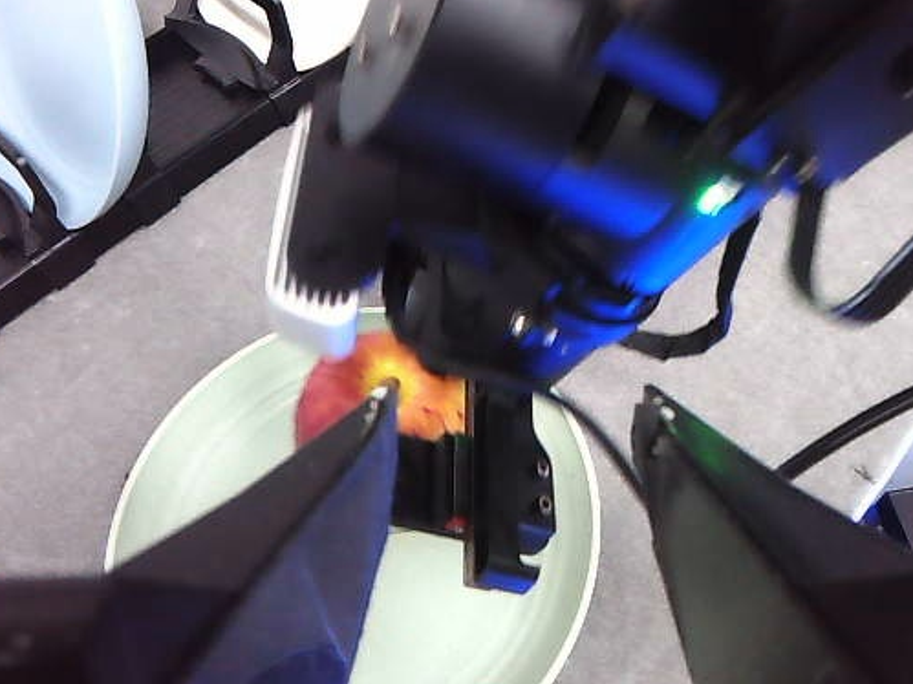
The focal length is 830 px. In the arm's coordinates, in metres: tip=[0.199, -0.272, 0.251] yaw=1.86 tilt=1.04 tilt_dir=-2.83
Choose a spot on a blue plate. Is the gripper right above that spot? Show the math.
Blue plate: at (28, 10)
Going straight down, the gripper lands: below the image
Offset right in the image ≈ -0.260 m
Offset up in the image ≈ 0.311 m
Image right, in the arm's axes = (cos(yaw), sin(yaw)) = (cos(1.86), sin(1.86)) = (-0.285, 0.958)
Image up, in the arm's axes = (-sin(yaw), cos(yaw)) = (-0.958, -0.285)
Move = offset right × image right + offset up × image up = -0.260 × (-0.285, 0.958) + 0.311 × (-0.958, -0.285) = (-0.224, -0.338) m
New position = tip + move = (0.199, -0.272) + (-0.224, -0.338) = (-0.025, -0.610) m
Distance to move = √((-0.224)² + (-0.338)²) = 0.405 m
Lined up (within 0.02 m)? 0.405 ≥ 0.02, so no
